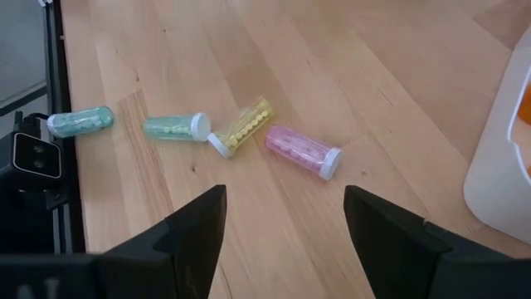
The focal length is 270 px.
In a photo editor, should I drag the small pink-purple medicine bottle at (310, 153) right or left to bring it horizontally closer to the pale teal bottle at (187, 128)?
left
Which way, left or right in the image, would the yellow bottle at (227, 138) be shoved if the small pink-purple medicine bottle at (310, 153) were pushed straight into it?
left
